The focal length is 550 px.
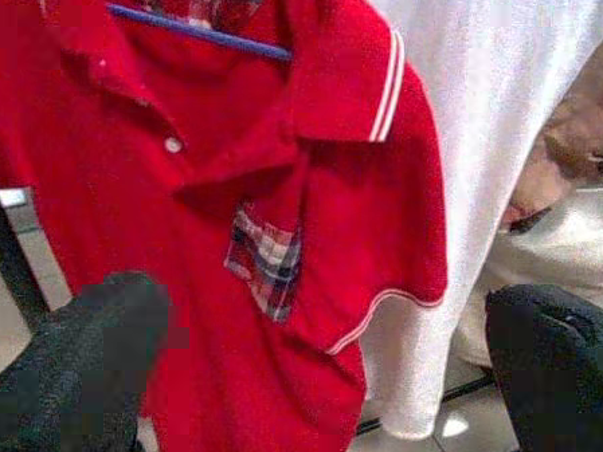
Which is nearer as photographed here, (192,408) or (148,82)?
(148,82)

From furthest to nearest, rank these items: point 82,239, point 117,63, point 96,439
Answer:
point 82,239 → point 117,63 → point 96,439

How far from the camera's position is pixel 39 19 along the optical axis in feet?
1.172

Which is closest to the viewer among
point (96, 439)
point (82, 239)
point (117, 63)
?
point (96, 439)

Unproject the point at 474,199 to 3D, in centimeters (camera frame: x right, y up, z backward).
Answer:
(13.0, 2.0, -42.0)

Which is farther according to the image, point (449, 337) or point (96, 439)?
point (449, 337)

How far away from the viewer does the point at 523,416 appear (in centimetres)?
8.9

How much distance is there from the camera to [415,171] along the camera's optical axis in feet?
1.137

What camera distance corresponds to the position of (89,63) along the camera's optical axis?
0.342m

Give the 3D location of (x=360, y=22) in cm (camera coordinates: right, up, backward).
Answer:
(3.1, 10.7, -29.6)

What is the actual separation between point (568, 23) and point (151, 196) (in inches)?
11.72

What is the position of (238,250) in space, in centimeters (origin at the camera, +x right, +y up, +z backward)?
(-4.8, -1.9, -41.5)

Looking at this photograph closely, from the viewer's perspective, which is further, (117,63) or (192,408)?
(192,408)

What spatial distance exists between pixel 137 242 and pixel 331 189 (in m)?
0.173

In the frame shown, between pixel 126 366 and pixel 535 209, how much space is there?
407 millimetres

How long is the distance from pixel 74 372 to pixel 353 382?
1.502ft

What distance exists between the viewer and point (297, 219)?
0.370m

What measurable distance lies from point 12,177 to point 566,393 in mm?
465

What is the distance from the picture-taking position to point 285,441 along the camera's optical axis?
551 mm

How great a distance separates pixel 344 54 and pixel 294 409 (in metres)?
0.350

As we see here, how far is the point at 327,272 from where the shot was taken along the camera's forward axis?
1.318 ft

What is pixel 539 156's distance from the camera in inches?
16.25

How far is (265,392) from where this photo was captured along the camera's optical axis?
50.6 centimetres
